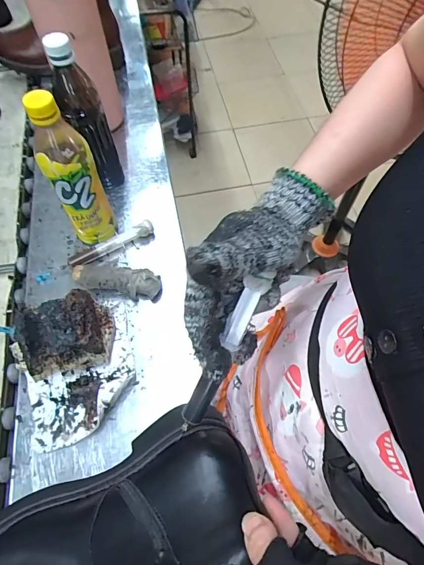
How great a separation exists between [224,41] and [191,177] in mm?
1115

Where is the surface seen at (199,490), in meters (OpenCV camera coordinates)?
(-0.009, 0.154, 0.258)

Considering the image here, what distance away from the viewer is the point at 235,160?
5.339 ft

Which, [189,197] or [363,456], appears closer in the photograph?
[363,456]

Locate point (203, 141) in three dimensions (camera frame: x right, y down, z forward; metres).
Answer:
(-0.041, -0.673, 1.648)

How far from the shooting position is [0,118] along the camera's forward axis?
0.714 metres

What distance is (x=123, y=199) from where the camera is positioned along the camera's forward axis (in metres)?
0.568

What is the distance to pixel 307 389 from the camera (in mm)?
289

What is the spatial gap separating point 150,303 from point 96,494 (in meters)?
0.241

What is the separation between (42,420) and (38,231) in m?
0.285

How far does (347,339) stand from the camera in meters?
0.253

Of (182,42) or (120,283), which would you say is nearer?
(120,283)

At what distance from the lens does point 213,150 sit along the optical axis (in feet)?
5.414

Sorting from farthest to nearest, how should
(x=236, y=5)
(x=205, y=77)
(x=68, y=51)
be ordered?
(x=236, y=5), (x=205, y=77), (x=68, y=51)

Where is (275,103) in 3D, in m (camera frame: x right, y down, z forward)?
(0.325, -0.921, 1.788)

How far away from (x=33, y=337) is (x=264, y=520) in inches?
11.19

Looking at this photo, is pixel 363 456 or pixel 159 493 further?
pixel 159 493

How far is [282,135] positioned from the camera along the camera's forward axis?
1.708 metres

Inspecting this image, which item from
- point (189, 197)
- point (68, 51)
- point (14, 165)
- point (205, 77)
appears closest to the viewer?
point (68, 51)

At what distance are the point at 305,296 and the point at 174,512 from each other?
0.225 metres

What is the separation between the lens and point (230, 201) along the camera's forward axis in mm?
1587

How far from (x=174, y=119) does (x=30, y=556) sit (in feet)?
5.303

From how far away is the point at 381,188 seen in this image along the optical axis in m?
0.208
